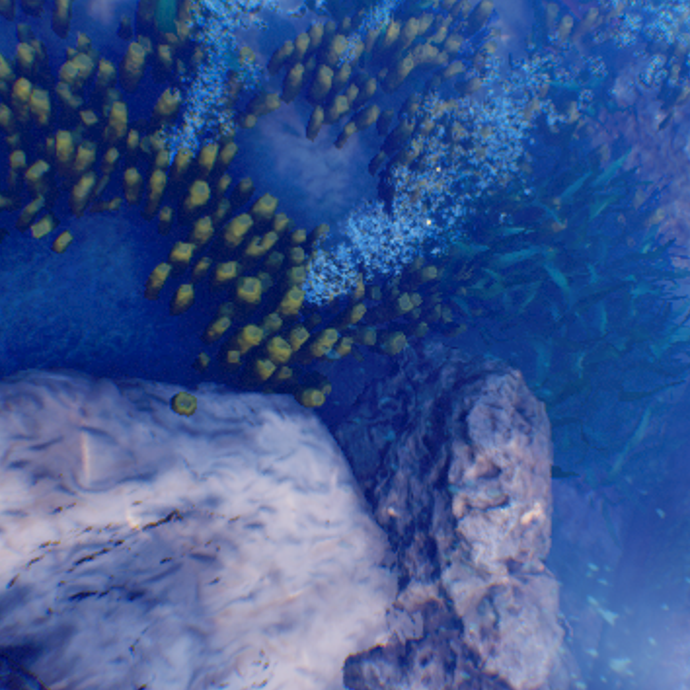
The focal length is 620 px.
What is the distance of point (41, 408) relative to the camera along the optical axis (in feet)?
12.0

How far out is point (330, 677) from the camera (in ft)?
13.9

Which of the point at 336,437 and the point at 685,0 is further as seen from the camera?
the point at 685,0

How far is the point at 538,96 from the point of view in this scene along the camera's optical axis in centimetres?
679

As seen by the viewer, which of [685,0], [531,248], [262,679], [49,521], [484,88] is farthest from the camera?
[685,0]

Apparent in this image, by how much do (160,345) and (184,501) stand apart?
4.47 feet

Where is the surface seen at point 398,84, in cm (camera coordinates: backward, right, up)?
(-613, 56, 265)

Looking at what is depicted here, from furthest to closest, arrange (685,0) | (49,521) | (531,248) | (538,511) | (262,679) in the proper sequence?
(685,0)
(531,248)
(538,511)
(262,679)
(49,521)

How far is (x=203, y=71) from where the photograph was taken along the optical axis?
5.54 m

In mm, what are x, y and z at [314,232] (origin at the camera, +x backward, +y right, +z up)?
(-5189, -234, 950)

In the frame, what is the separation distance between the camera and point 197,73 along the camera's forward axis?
5.30 meters

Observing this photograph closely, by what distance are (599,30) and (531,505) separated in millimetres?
6121

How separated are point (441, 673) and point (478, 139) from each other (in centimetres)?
476

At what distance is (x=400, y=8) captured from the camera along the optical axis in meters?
6.03

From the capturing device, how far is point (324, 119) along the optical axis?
230 inches

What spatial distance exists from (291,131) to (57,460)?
355 centimetres

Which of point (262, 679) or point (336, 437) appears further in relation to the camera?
point (336, 437)

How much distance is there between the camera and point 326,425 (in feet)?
17.3

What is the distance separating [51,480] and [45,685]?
1040 mm

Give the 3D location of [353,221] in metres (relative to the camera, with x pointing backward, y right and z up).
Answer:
(-5.85, 0.10, 1.19)

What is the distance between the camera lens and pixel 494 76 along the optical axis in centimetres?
705

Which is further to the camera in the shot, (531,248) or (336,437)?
(531,248)

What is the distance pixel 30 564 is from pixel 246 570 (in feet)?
3.97
